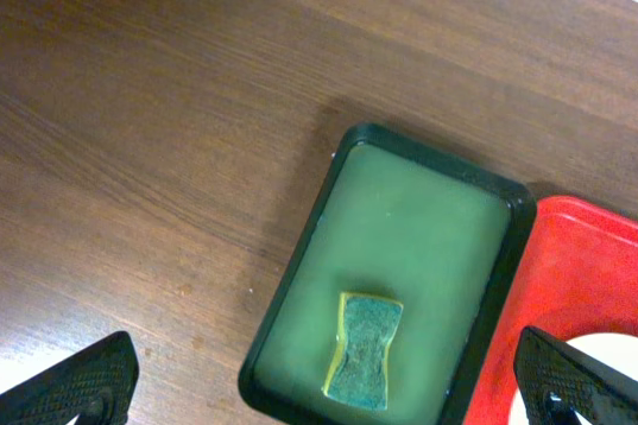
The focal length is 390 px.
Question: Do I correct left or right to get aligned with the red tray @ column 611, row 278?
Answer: right

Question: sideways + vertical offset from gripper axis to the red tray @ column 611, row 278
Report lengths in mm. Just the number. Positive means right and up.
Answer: (277, -149)

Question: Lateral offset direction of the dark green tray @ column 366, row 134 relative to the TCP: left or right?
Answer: right

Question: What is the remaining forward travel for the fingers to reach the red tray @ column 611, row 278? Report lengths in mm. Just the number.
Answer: 238

